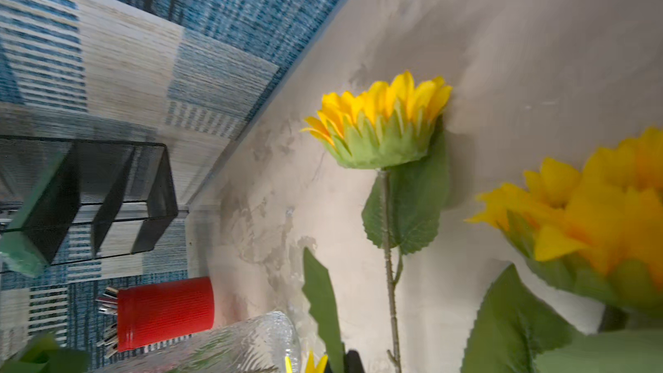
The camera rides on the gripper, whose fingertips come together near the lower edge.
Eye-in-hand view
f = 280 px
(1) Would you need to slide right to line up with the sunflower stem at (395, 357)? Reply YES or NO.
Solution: YES.
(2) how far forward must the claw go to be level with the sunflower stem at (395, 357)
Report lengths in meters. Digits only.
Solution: 0.074
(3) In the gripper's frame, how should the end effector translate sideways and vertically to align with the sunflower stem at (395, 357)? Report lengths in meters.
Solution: 0.036 right; 0.089 down
